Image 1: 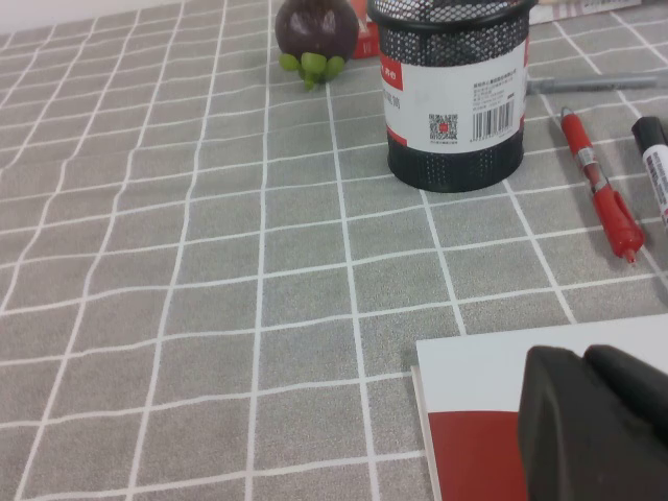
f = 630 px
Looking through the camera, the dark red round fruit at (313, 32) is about 46.9 centimetres away.
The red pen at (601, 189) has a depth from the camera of 33.7 centimetres.
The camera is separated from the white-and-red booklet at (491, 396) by 25.7 centimetres.
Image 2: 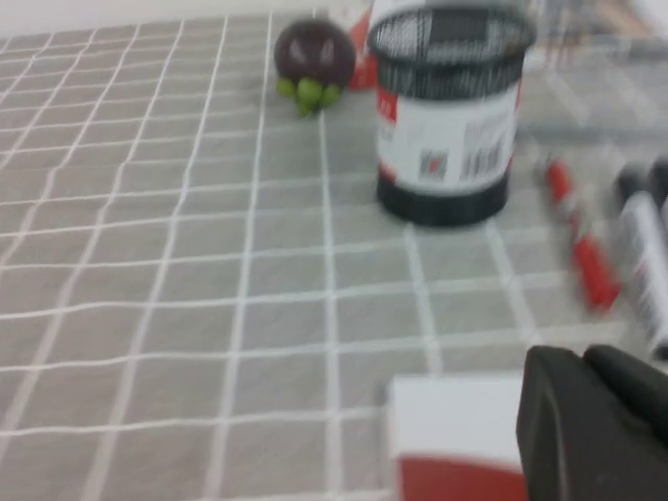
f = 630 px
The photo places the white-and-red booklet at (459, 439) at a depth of 26.1 centimetres.
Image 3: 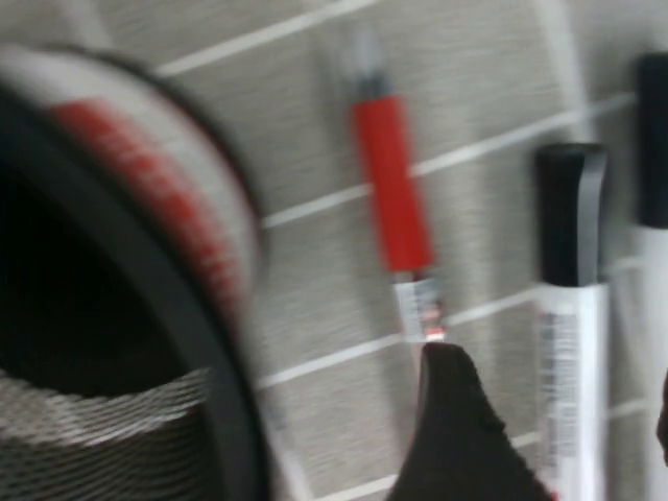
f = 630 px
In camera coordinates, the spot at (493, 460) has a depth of 7.1 centimetres.
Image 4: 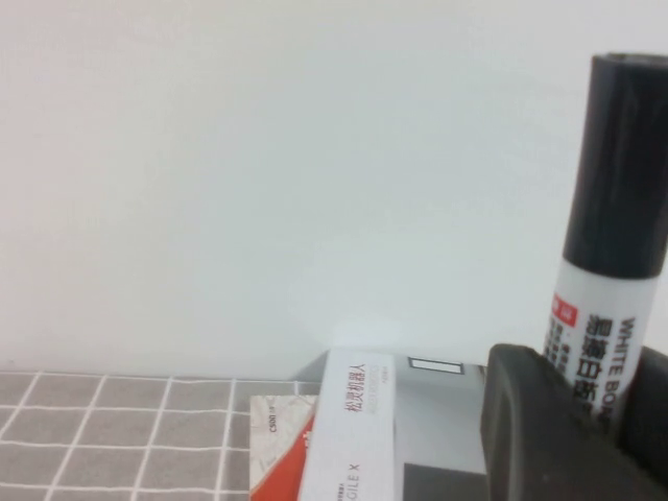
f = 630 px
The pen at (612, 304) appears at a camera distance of 9.1 centimetres.
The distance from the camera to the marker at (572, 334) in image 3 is 14.7 centimetres.
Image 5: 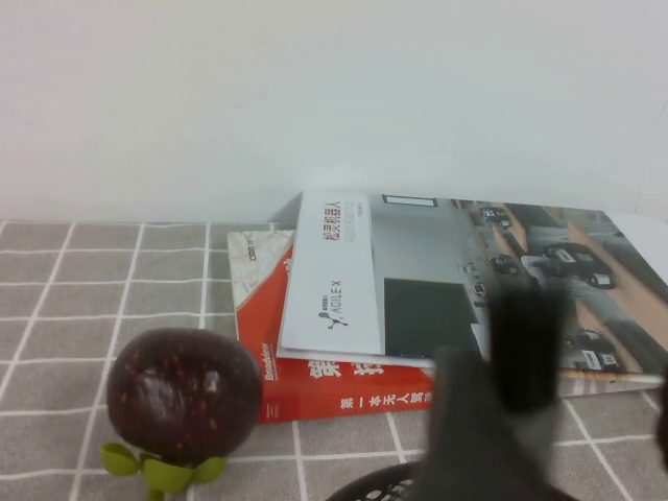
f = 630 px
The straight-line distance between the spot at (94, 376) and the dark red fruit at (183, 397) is 11.1 centimetres.
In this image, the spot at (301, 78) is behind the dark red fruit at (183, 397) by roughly 17.2 centimetres.
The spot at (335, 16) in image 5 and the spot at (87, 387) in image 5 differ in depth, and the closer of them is the spot at (87, 387) in image 5.
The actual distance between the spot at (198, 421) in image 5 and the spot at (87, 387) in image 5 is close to 11.1 centimetres.
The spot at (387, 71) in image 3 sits 14.3 centimetres from the camera.
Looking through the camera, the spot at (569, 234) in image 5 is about 48.1 centimetres away.
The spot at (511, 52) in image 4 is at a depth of 38.9 centimetres.
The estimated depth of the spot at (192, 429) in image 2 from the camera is 27.7 centimetres.
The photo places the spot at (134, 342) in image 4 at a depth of 47.5 centimetres.
